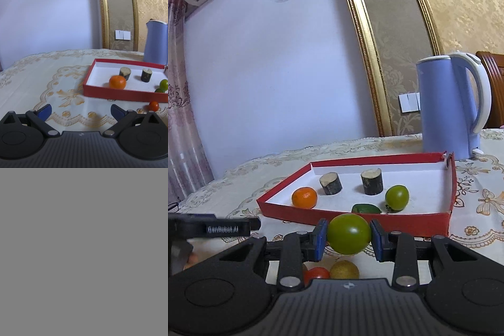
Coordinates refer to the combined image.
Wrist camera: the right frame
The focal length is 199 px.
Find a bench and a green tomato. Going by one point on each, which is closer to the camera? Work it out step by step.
Bench: pixel (495, 238), depth ≈ 17.0 cm
Green tomato: pixel (397, 198), depth ≈ 26.1 cm
Compare the depths: 17.0 < 26.1
Closer: bench
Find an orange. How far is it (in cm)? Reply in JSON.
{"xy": [304, 198], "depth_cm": 32.1}
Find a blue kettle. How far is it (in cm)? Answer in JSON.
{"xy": [448, 111], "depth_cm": 36.0}
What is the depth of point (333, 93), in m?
1.00
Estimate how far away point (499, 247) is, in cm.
15.6
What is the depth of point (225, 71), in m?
0.97
